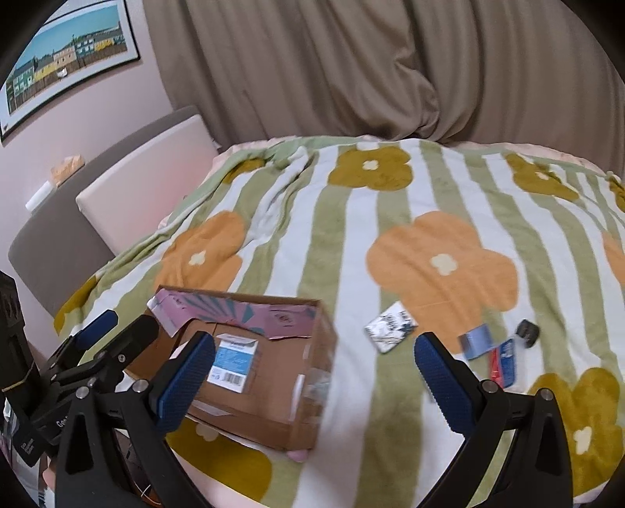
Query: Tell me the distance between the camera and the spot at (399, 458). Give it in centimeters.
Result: The camera depth at the spot at (399, 458) is 19.8cm.
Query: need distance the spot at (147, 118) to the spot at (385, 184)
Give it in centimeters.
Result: The Euclidean distance from the spot at (147, 118) to the spot at (385, 184) measures 108.8cm.
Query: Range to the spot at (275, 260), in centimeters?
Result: The camera is separated from the spot at (275, 260) by 48.6cm.
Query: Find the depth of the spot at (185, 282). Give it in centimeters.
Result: The range from the camera to the spot at (185, 282) is 48.5cm.
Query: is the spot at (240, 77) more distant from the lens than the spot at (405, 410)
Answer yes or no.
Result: Yes
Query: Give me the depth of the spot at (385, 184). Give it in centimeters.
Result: The depth of the spot at (385, 184) is 58.1cm.
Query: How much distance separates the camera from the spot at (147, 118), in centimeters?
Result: The picture puts the spot at (147, 118) at a depth of 76.0cm.
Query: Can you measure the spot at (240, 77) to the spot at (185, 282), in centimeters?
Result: The vector from the spot at (240, 77) to the spot at (185, 282) has a length of 93.9cm.
